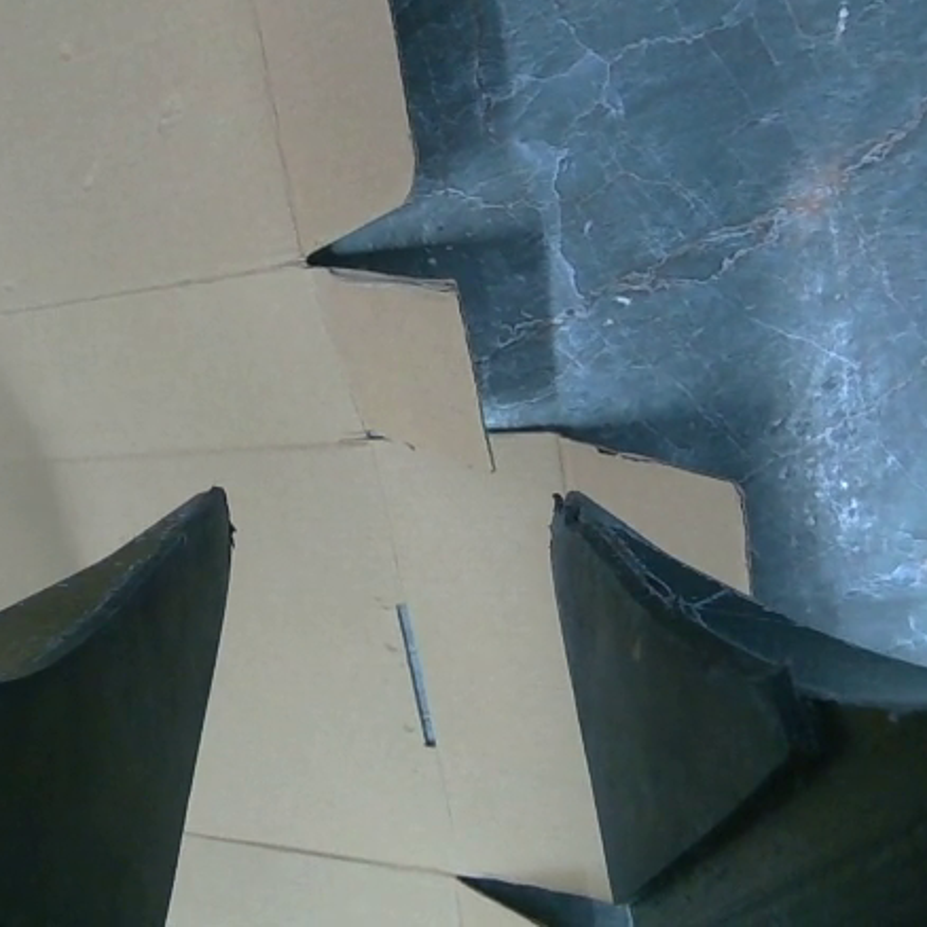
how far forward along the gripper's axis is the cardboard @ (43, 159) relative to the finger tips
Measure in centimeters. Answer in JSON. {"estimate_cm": 15.6}
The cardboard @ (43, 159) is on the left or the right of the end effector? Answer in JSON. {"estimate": "left"}
